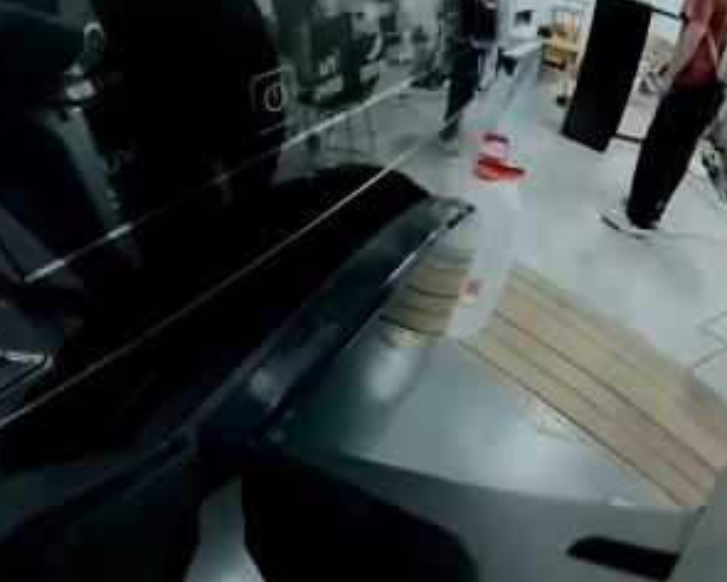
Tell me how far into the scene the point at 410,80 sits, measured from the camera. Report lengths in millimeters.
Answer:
166 mm.
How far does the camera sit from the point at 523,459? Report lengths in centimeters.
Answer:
87 cm.
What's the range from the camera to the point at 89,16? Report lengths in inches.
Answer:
2 in.
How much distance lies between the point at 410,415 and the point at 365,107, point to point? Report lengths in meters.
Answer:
0.82 m.
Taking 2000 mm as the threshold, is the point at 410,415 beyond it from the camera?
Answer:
No.
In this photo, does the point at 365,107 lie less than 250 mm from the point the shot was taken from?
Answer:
Yes.
